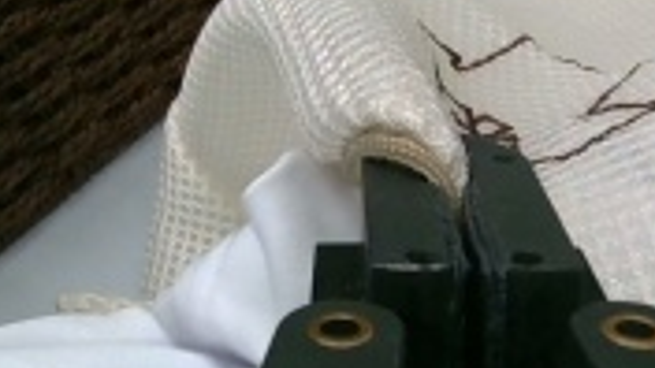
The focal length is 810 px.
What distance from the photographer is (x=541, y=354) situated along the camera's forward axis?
0.079 m

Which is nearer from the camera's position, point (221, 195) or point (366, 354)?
point (366, 354)

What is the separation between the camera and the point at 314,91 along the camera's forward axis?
12.8 centimetres

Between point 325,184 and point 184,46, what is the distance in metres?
0.190

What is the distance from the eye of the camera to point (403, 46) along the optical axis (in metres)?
0.140

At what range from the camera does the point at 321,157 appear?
12.4cm

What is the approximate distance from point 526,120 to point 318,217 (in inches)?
5.00

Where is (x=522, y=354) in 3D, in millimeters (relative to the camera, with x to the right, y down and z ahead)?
(19, 17, 79)

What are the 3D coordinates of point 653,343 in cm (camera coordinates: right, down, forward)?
(2.8, 1.4, 6.9)

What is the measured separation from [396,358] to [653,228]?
99 millimetres

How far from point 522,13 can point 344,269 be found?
0.225 meters

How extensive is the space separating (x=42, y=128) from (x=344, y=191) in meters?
0.173

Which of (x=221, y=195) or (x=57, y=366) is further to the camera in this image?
(x=221, y=195)

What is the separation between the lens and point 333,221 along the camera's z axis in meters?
0.124

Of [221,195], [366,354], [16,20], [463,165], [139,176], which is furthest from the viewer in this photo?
[139,176]

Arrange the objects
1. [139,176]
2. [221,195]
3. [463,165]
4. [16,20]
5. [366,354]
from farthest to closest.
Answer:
[139,176] → [16,20] → [221,195] → [463,165] → [366,354]

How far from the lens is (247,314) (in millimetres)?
121

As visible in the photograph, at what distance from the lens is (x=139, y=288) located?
0.248 meters

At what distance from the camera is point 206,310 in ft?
0.411

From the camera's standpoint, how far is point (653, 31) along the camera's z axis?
0.895 ft

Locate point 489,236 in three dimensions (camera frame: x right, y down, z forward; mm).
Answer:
(17, 6, 86)

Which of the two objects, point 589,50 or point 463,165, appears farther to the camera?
point 589,50
